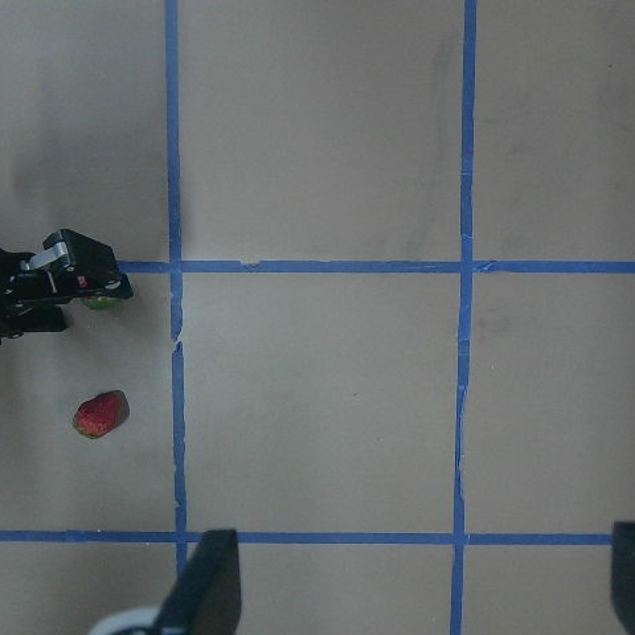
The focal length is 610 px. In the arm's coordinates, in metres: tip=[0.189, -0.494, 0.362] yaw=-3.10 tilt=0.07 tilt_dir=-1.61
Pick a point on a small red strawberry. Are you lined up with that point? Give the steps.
Small red strawberry: at (103, 413)
Where the gripper would land: (391, 372)
Offset right in the image ≈ -0.238 m
Offset up in the image ≈ -0.026 m
Image right, in the arm's axes = (cos(yaw), sin(yaw)) = (cos(-3.10), sin(-3.10)) = (-0.999, -0.042)
Image up, in the arm's axes = (-sin(yaw), cos(yaw)) = (0.042, -0.999)
Move = offset right × image right + offset up × image up = -0.238 × (-0.999, -0.042) + (-0.026) × (0.042, -0.999) = (0.237, 0.036) m
New position = tip + move = (0.189, -0.494) + (0.237, 0.036) = (0.426, -0.458) m
Length of the move = √(0.237² + 0.036²) = 0.240 m
Lined up (within 0.02 m)? 0.240 ≥ 0.02, so no
